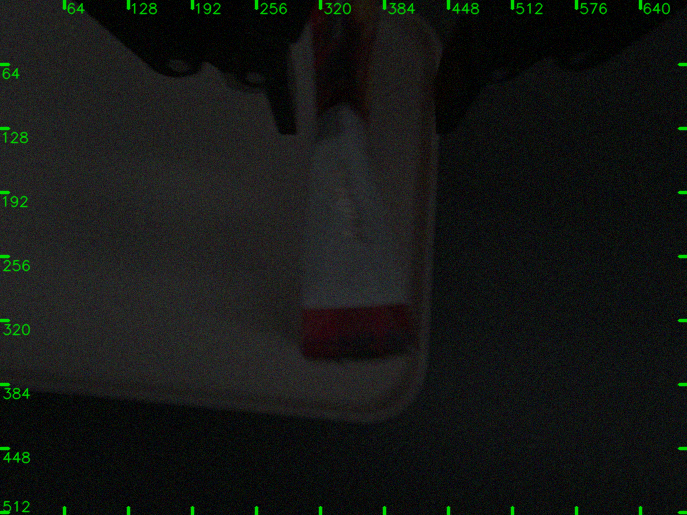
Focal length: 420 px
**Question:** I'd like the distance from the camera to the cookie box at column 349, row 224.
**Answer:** 14.3 centimeters.

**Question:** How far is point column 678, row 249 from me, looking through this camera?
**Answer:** 27.8 centimeters.

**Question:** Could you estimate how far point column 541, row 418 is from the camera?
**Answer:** 25.0 centimeters.

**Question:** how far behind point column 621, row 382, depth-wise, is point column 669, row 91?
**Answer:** 4.2 centimeters.

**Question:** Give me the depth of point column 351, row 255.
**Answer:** 14.3 centimeters.

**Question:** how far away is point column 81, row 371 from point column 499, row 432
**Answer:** 24.2 centimeters.

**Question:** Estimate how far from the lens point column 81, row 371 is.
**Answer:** 23.2 centimeters.

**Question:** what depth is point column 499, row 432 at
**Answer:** 24.6 centimeters.

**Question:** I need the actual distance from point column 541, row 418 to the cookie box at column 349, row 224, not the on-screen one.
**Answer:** 19.1 centimeters.

